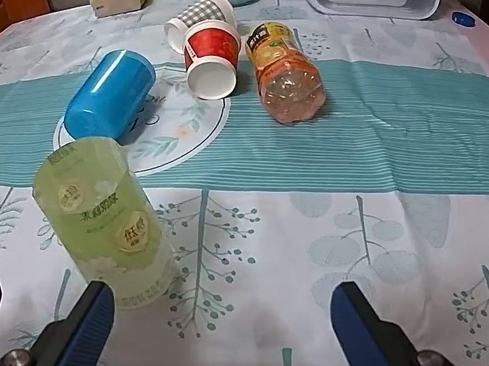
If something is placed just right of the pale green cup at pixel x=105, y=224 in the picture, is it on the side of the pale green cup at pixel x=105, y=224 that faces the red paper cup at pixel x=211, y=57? Yes
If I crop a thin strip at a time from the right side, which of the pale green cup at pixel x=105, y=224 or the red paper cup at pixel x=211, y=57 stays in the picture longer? The pale green cup
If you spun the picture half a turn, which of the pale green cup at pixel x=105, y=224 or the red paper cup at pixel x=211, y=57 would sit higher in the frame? The pale green cup
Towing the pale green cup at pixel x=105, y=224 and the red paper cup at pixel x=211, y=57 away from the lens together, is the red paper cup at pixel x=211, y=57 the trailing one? No
